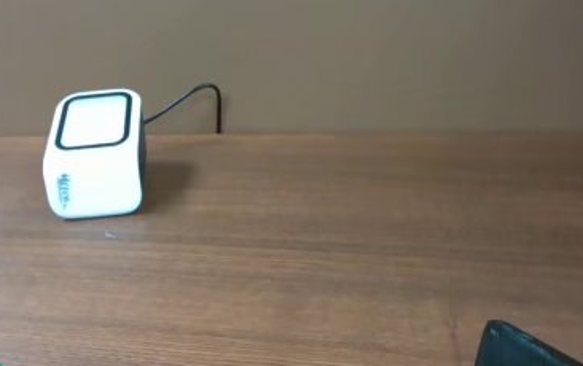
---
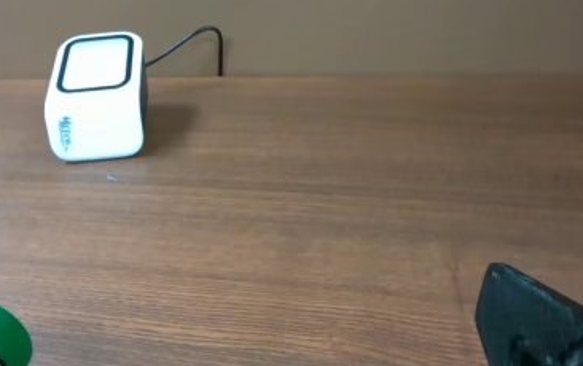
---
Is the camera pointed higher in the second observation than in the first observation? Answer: no
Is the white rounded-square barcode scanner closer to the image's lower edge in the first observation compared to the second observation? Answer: yes
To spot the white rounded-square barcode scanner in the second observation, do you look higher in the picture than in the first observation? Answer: yes
